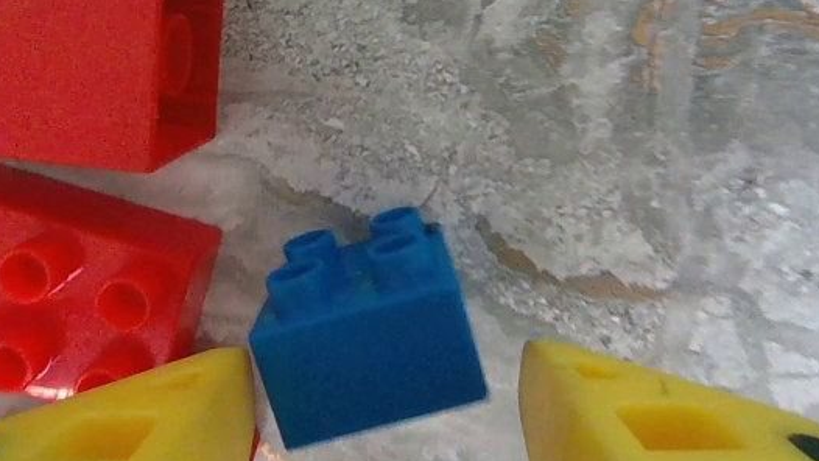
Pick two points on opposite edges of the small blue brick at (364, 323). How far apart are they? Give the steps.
Real span ~ 3.1 cm
Edges: (251, 353), (462, 298)
Span in pixels = sqrt((462 - 251)**2 + (353 - 298)**2) = 218 px
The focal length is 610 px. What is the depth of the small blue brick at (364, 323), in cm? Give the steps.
Distance from the camera = focal length * real span / span in pixels = 610 * 3.1 / 218 = 8.7 cm
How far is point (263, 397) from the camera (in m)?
0.12
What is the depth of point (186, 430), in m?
0.07
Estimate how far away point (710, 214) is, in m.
0.12
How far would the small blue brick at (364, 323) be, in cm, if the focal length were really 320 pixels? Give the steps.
Distance from the camera = focal length * real span / span in pixels = 320 * 3.1 / 218 = 4.6 cm
